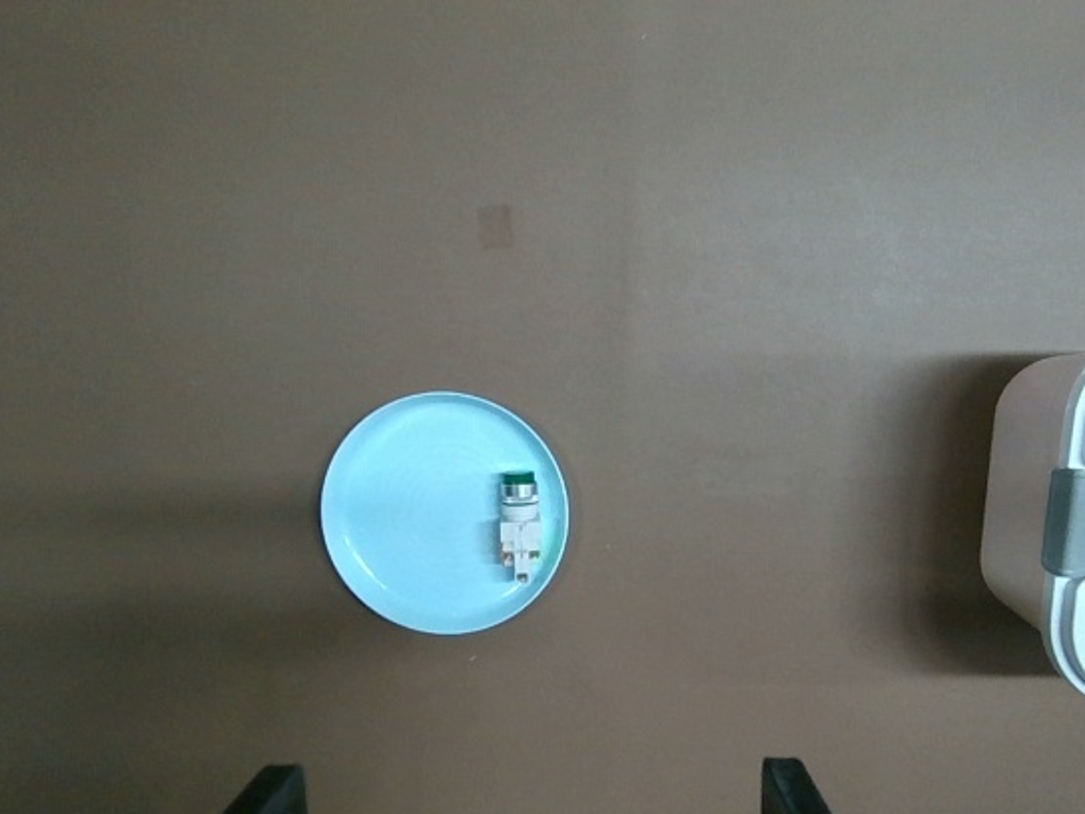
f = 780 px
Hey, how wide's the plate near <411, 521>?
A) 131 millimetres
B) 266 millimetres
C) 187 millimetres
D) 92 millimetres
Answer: C
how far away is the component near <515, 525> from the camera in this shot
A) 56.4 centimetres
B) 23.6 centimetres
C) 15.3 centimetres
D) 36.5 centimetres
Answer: A
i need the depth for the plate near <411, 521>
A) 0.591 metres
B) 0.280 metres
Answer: A
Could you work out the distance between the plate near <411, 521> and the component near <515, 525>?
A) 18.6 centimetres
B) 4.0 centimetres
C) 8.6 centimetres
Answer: C
